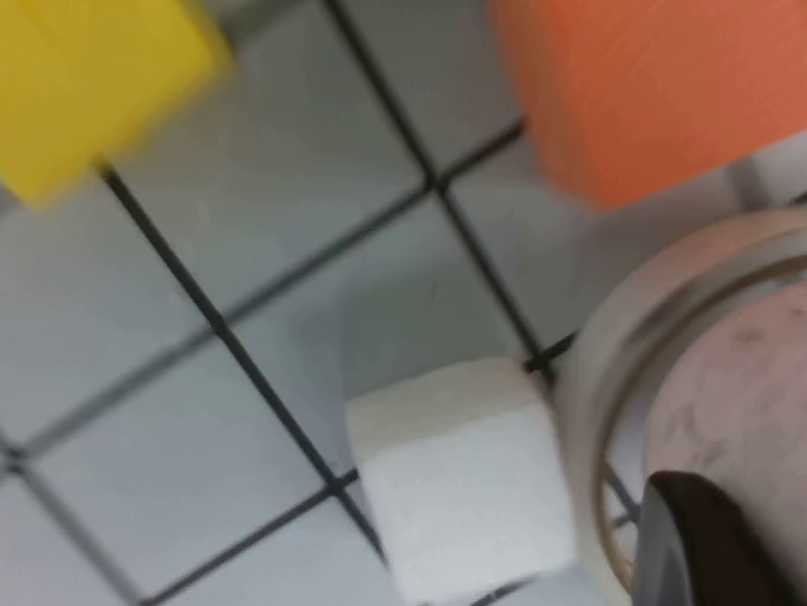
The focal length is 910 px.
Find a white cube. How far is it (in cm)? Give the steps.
Pixel: (456, 446)
Endpoints: (431, 372), (502, 584)
Apparent span = sqrt((502 - 431)^2 + (584 - 372)^2) = 224 px
Physical span: about 4.0 cm
Depth = focal length * physical span / apparent span = 910 * 4.0 / 224 = 16.2 cm
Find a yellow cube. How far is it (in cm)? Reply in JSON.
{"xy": [51, 47], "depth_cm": 12.3}
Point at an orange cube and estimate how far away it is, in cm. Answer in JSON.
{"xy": [664, 58], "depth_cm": 13.0}
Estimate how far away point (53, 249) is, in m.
0.169
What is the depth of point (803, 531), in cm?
9.8
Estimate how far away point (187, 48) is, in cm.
12.5
